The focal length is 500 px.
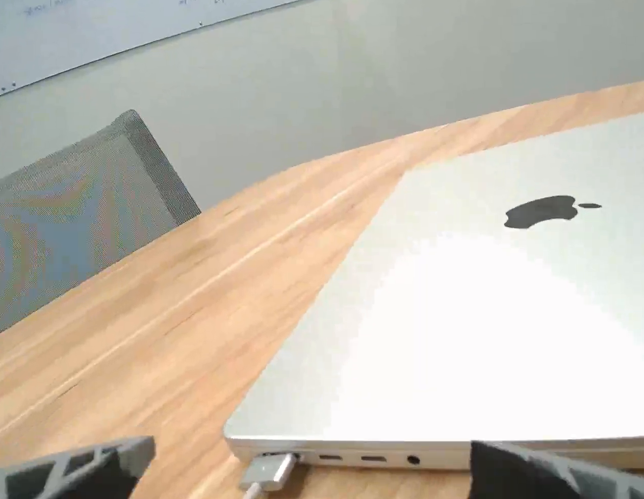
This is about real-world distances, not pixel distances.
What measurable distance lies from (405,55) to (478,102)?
441 mm

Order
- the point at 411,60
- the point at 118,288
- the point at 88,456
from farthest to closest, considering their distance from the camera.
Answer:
the point at 411,60, the point at 118,288, the point at 88,456

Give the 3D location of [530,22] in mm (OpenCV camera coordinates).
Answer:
(881, -972, 2091)

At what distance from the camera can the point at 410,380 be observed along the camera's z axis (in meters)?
0.163

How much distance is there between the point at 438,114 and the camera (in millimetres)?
2540

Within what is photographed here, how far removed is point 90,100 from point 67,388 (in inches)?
68.16

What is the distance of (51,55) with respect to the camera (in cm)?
168.0

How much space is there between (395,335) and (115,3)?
6.848 feet

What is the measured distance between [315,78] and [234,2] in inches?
20.82

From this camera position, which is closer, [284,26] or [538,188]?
[538,188]

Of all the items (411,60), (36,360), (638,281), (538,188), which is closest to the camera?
(638,281)

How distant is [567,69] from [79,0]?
6.382 feet

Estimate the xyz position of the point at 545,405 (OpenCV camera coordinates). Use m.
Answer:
(0.062, 0.042, 0.130)

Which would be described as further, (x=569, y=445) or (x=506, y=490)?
(x=569, y=445)

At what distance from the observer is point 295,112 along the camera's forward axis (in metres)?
2.435

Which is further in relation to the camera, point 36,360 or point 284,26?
point 284,26

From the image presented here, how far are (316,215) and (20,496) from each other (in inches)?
15.99

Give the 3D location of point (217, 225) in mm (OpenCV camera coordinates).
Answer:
(-129, -33, 617)

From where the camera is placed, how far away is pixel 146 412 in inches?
9.53

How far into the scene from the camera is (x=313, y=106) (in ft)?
8.232

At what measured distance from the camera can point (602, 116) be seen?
0.433 m

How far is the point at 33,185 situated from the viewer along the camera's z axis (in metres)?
0.815

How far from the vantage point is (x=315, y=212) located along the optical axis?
48.8cm
